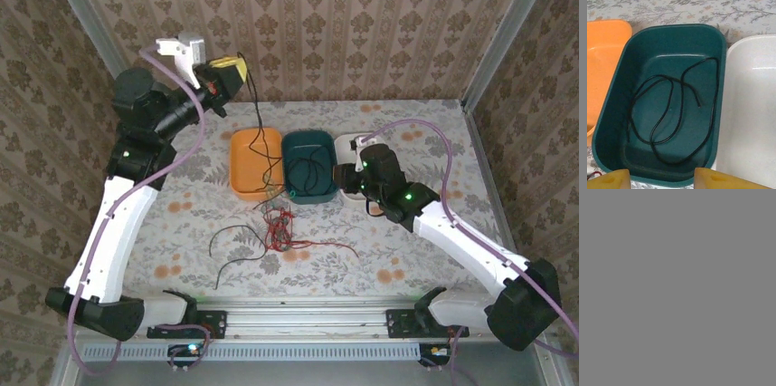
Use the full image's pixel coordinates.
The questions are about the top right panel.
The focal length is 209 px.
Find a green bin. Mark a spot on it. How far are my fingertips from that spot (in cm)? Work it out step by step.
Where the fingertips would meet: pixel (662, 179), depth ≈ 9.3 cm
Green bin: pixel (611, 111), depth ≈ 31.1 cm
Forward = object depth − fingertip depth = 31.1 − 9.3 = 21.8 cm
Right of the fingertips ≈ -7.3 cm
Down from the fingertips ≈ -1.9 cm
Total distance = √(forward² + right² + down²) = √(21.8² + (-7.3)² + (-1.9)²) = 23.1 cm
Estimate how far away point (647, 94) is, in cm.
36.7
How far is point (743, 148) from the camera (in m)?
0.286
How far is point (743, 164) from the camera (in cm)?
27.7
